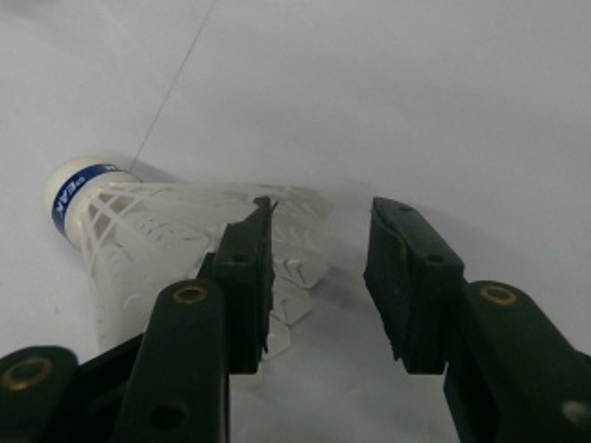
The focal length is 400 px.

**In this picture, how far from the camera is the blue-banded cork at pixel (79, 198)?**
Approx. 9.5 cm

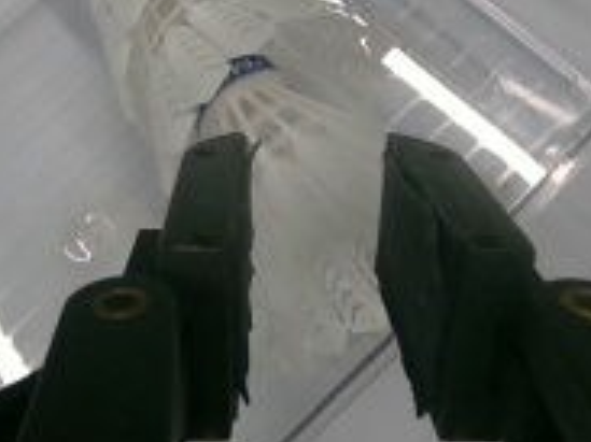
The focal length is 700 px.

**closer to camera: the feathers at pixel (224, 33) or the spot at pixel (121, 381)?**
The spot at pixel (121, 381)

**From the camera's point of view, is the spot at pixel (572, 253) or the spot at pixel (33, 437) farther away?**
The spot at pixel (572, 253)

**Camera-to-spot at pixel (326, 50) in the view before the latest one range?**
Approx. 13.9 cm

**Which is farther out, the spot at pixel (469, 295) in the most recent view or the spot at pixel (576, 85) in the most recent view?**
The spot at pixel (576, 85) in the most recent view

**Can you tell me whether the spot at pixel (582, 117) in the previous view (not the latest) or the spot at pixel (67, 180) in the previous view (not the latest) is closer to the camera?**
The spot at pixel (67, 180) in the previous view (not the latest)

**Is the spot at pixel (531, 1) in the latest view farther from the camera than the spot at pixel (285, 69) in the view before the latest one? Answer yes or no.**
Yes

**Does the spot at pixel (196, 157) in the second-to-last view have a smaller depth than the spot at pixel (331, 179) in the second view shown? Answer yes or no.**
Yes

